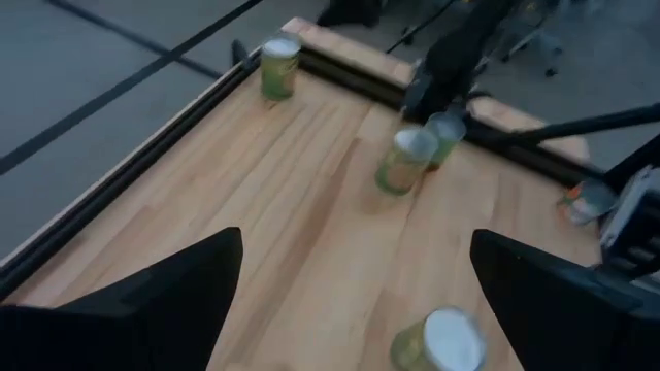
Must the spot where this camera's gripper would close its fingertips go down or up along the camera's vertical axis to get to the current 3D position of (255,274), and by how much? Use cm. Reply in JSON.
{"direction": "down", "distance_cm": 9.4}

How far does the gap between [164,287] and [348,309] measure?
1.307 ft

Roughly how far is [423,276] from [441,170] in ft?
0.735

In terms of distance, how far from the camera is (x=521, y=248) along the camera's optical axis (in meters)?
0.089

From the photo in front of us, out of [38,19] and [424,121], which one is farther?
[38,19]

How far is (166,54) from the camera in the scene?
79.34 inches

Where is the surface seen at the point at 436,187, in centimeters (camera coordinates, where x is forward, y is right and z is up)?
(59.5, 18.6, 0.3)

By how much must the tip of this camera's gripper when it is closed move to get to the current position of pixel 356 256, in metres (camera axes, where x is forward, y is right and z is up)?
(0.373, 0.024, -0.078)

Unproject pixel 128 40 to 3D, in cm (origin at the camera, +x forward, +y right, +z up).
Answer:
(202.1, -124.7, 90.6)

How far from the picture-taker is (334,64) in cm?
73.6

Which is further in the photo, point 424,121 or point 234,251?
point 424,121

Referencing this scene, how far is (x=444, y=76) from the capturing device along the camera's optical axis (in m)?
0.595

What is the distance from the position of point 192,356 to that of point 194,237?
0.407m

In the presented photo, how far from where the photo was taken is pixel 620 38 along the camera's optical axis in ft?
11.410

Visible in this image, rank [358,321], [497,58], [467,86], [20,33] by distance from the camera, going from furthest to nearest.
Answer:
[497,58] > [20,33] > [467,86] > [358,321]

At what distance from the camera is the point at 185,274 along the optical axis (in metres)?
0.072

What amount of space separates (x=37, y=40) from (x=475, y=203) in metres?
2.463

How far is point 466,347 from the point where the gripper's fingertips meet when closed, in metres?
0.297

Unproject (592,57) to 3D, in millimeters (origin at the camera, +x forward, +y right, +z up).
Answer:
(3096, 2439, 1235)

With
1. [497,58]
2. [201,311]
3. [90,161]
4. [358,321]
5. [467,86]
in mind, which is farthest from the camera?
[497,58]

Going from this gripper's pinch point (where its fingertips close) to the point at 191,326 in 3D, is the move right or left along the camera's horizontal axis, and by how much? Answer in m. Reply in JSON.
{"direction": "left", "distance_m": 0.042}

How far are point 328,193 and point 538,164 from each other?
17.54 inches

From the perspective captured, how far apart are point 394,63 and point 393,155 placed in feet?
1.251

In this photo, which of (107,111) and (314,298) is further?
(107,111)

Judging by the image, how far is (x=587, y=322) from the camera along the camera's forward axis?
0.066 meters

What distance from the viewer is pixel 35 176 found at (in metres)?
1.374

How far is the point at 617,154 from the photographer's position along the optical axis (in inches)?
90.82
